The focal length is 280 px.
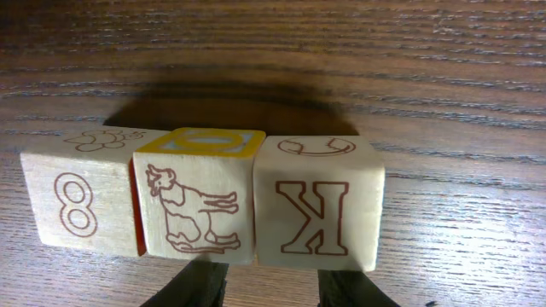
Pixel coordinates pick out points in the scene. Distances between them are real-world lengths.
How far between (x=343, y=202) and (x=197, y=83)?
60 mm

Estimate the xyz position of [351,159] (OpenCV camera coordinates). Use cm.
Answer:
(2.0, 0.2, 6.8)

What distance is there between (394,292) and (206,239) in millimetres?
79

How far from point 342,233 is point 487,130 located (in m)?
0.059

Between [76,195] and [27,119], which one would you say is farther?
[27,119]

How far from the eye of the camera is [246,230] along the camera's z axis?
0.071m

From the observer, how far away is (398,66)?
8.3cm

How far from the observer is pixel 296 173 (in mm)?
65

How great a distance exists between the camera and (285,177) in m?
0.065

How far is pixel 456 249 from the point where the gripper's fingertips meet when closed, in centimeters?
6.6

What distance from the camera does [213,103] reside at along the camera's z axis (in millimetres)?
93

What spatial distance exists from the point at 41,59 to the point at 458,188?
14.9 cm

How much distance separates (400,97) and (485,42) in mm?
26

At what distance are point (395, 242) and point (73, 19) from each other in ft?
0.440

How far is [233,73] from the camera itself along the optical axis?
0.292 ft

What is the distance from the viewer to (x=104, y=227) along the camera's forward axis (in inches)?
2.97

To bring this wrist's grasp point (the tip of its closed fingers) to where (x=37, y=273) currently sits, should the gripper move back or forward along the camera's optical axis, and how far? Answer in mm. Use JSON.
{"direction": "forward", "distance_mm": 31}

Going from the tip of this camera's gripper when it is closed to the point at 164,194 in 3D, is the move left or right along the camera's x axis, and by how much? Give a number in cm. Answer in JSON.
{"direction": "left", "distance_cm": 2.7}

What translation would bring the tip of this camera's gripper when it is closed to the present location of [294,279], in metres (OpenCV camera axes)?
(0.010, 0.015, 0.015)

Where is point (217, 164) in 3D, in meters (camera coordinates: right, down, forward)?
(-0.013, 0.003, 0.067)

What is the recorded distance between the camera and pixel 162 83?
3.65 inches

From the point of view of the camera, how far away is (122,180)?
70 mm

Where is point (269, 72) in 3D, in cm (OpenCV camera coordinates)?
(0.0, -2.5, 8.8)

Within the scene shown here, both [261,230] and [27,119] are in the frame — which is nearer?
[261,230]

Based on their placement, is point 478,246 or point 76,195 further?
point 478,246
